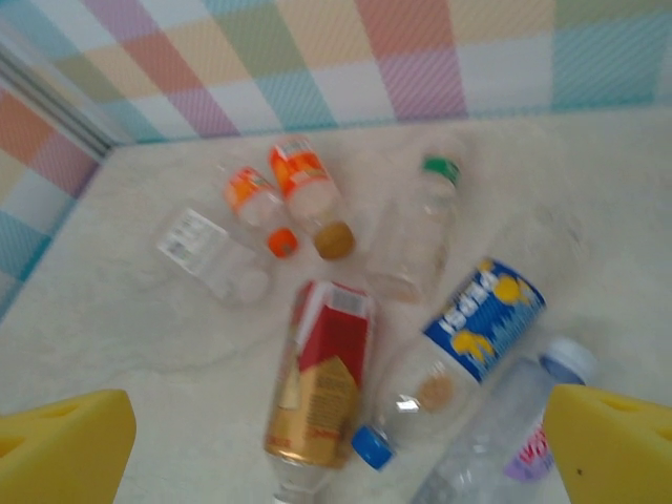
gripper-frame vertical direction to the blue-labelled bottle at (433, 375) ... down
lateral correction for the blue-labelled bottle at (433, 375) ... right
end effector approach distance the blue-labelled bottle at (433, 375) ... 160 mm
